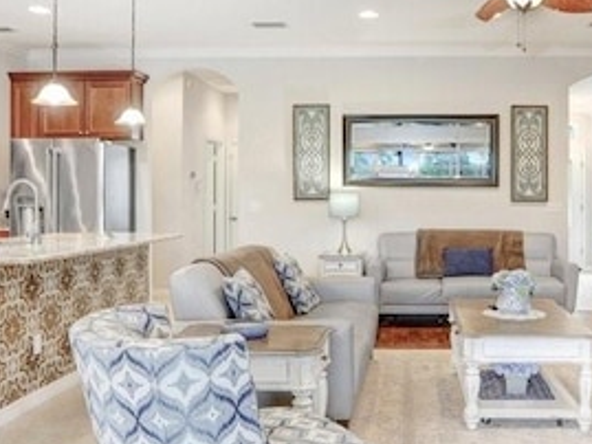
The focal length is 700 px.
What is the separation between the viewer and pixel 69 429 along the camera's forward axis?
3.95 meters

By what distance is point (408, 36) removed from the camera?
659cm

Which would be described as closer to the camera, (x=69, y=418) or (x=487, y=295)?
(x=69, y=418)

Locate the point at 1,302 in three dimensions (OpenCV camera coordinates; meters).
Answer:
(-1.52, 0.42, 4.05)

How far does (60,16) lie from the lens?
6.38 meters

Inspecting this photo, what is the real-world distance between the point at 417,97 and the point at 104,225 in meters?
3.42

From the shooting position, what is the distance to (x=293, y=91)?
744cm

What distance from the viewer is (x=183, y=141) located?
8.19 metres

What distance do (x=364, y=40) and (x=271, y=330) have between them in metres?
4.23

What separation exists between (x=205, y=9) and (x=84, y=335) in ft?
14.7

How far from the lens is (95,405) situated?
1960 mm

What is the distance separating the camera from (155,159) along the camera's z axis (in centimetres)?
823

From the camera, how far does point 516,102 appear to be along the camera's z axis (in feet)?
23.0

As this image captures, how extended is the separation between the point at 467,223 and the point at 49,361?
13.8ft

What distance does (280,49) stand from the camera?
7.30 m

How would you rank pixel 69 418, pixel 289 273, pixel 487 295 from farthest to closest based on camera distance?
pixel 487 295 → pixel 289 273 → pixel 69 418

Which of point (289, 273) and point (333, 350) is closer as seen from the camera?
point (333, 350)

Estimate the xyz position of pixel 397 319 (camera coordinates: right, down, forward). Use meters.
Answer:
(0.99, 0.93, 6.70)

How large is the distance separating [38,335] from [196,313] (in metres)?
1.25

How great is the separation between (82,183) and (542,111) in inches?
186

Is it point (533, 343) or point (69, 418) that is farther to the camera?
point (69, 418)

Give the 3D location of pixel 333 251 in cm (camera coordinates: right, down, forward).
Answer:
(42, 30, 737)

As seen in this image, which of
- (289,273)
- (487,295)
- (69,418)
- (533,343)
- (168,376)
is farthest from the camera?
(487,295)
